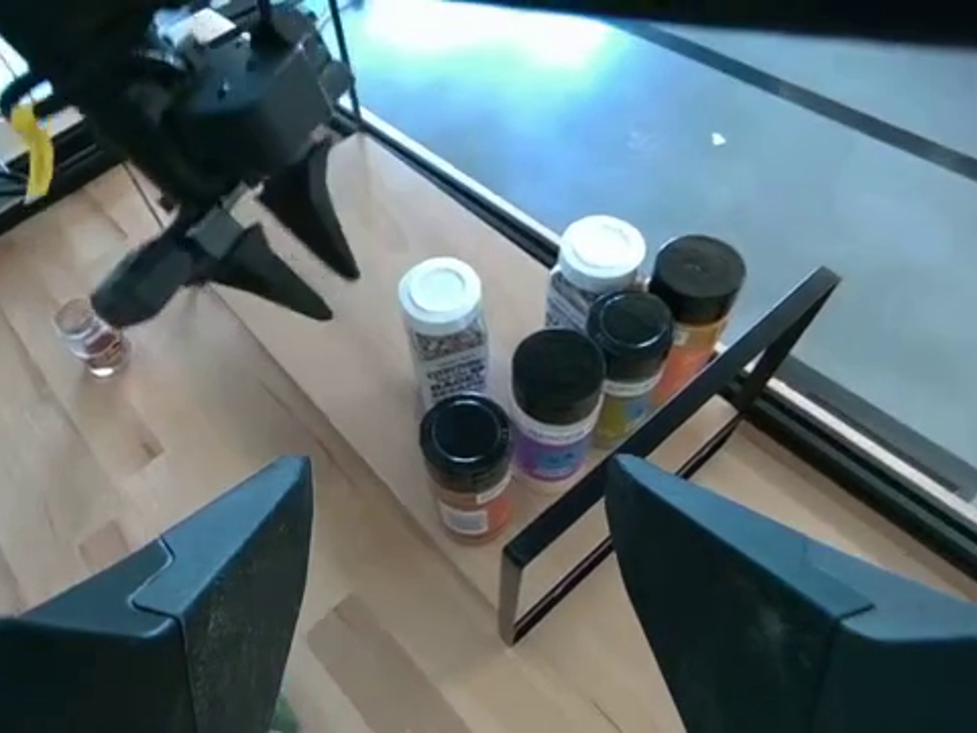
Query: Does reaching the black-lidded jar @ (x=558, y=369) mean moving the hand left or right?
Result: Compared with the jaws, the black-lidded jar @ (x=558, y=369) is off to the right.
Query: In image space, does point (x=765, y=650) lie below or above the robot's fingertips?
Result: In the image, point (x=765, y=650) is below the robot's fingertips.
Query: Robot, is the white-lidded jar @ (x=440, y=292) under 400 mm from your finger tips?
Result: Yep
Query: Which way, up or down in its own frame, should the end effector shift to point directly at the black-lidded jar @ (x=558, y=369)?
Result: In gripper coordinates, pointing straight at the black-lidded jar @ (x=558, y=369) requires the gripper to move down.
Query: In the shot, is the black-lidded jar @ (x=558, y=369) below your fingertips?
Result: Nope.
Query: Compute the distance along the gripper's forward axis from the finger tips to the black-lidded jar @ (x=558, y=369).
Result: Depth-wise, along the approach, the black-lidded jar @ (x=558, y=369) lies in front of the fingers by 202 mm.
